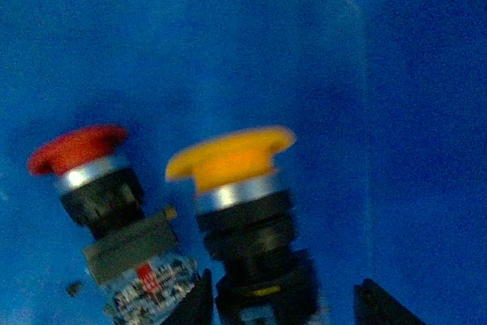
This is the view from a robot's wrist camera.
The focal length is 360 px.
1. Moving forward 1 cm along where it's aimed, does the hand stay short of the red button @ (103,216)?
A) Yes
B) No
A
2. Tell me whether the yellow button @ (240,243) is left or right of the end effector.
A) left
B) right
A
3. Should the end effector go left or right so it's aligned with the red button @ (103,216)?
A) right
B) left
B
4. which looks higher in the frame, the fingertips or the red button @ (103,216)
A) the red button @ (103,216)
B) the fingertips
A
